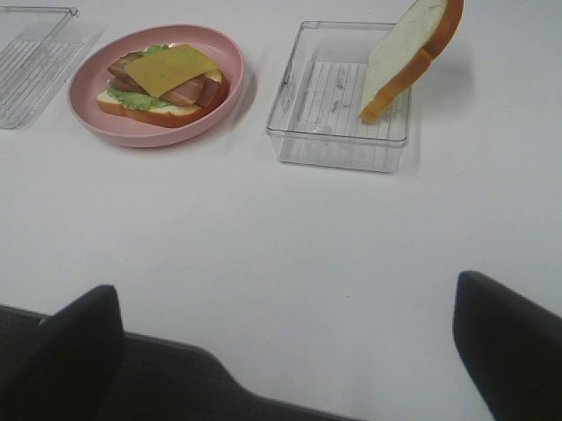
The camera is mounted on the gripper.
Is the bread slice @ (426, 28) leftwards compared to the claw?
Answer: No
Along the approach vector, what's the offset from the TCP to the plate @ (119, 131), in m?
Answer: The plate @ (119, 131) lies ahead of the gripper tips, along the gripper axis, by 0.388 metres.
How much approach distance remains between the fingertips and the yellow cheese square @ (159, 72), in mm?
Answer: The approach-axis offset between the TCP and the yellow cheese square @ (159, 72) is 418 millimetres.
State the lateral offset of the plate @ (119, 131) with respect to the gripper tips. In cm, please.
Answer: With respect to the gripper tips, the lateral displacement of the plate @ (119, 131) is 17.2 centimetres left.
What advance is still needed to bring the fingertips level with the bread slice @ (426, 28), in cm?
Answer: Along the tool axis, the bread slice @ (426, 28) sits beyond the tool tip by 32.2 centimetres.
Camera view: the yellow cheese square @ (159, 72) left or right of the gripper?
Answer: To bring the tool in line with the yellow cheese square @ (159, 72), nudge it left.
